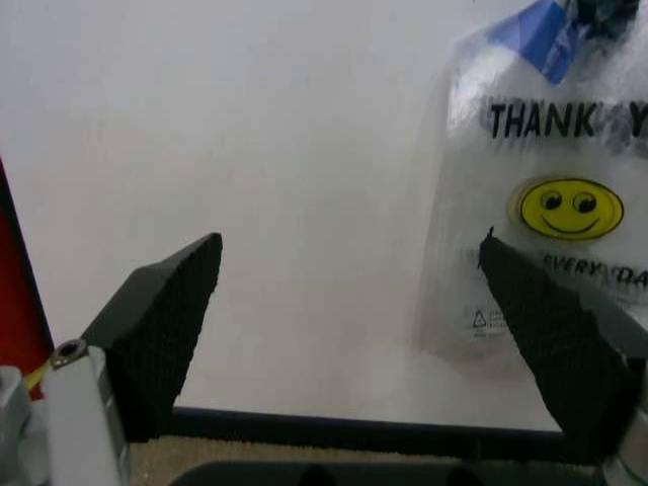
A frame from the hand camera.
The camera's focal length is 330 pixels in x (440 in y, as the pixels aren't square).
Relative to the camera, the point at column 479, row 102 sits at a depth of 38.1 centimeters.
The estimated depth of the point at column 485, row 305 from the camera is 45.3 centimeters.
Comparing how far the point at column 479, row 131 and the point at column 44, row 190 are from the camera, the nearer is the point at column 479, row 131.
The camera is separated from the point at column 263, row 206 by 48.1 centimeters.
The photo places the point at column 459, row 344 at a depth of 45.9 centimeters.
